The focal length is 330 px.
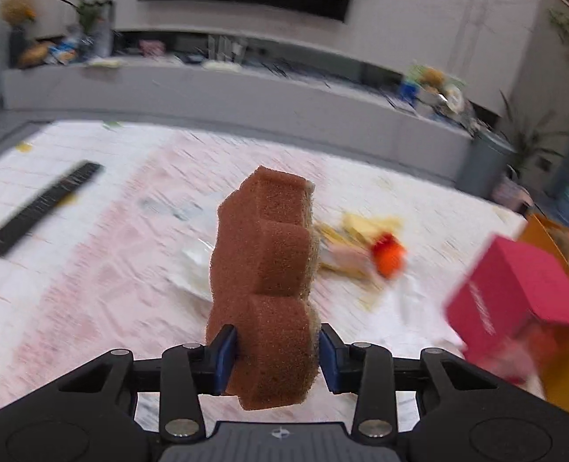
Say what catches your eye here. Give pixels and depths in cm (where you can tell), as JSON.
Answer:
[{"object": "black remote", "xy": [46, 206], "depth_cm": 33.7}, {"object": "brown wavy sponge", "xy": [266, 277], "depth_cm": 12.7}, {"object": "lace tablecloth", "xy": [112, 268]}]

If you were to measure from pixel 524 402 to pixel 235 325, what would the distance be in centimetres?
11.0

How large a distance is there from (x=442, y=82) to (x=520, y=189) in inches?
29.56

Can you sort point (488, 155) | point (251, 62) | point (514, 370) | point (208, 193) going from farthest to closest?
1. point (251, 62)
2. point (488, 155)
3. point (208, 193)
4. point (514, 370)

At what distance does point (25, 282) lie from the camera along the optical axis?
0.258 m

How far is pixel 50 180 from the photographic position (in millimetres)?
397

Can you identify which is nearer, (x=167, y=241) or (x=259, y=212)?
(x=259, y=212)

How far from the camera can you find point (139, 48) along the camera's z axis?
5.430 ft

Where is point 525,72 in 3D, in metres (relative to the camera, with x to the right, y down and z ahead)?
(1.547, -1.062, 1.513)

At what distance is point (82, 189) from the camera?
39.2 cm

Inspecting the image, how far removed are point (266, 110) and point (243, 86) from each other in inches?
7.04

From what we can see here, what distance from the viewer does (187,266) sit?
0.281 meters

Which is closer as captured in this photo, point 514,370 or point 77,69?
point 514,370

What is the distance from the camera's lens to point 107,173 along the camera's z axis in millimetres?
433

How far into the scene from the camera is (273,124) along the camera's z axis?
1.686 m

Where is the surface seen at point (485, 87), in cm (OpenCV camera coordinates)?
(124.5, -92.1, 163.8)

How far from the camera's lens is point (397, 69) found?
1.663 meters

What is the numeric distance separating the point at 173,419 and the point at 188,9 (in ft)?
6.593
